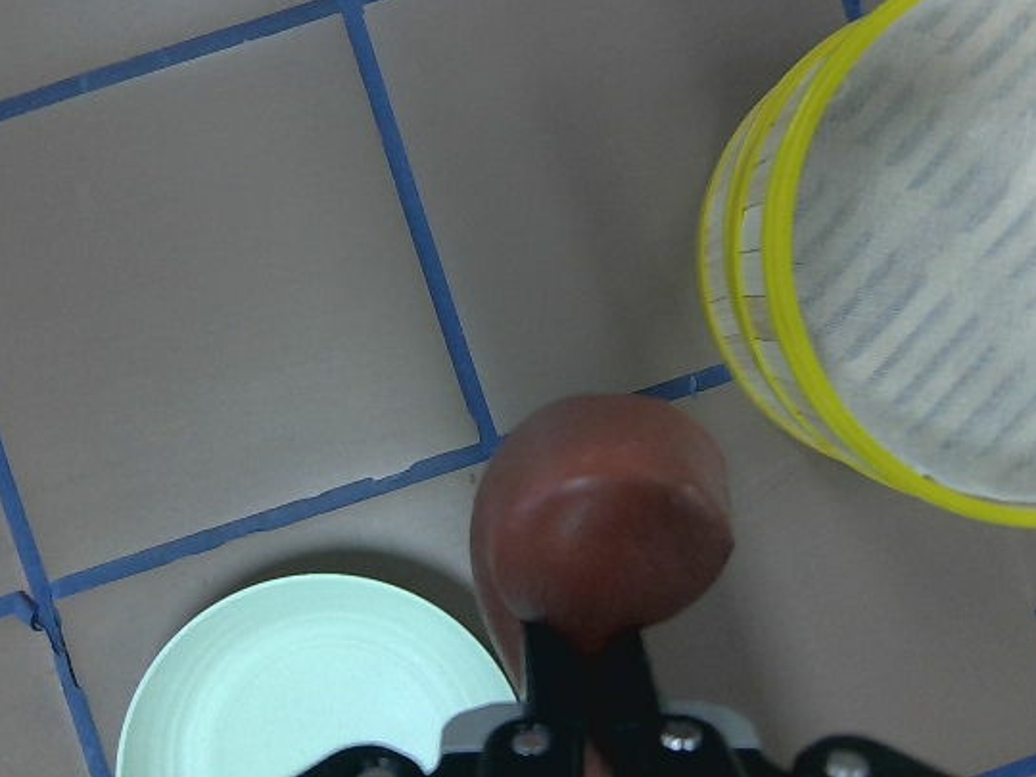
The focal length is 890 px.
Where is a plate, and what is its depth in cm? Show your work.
Pixel: (298, 670)
Endpoints: (125, 722), (482, 648)
Span in pixels = sqrt((482 - 125)^2 + (722 - 648)^2) = 365 px
Real span: about 17.5 cm
Depth = focal length * real span / span in pixels = 890 * 17.5 / 365 = 42.7 cm
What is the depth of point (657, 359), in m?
0.45
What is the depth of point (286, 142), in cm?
45.3
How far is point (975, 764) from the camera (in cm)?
45.1
